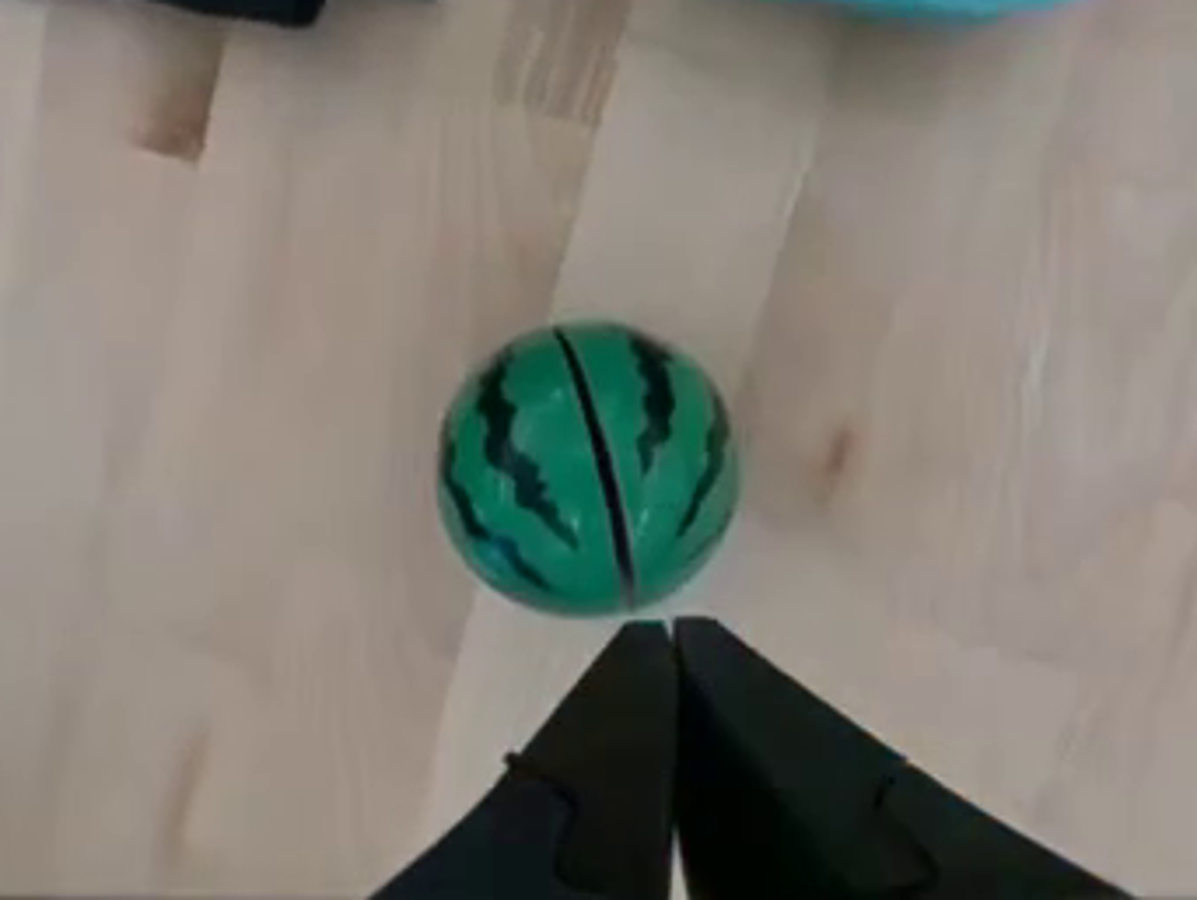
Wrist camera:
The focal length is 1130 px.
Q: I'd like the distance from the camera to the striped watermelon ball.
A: In camera coordinates, the striped watermelon ball has a depth of 8.3 inches.
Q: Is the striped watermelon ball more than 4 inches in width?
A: No
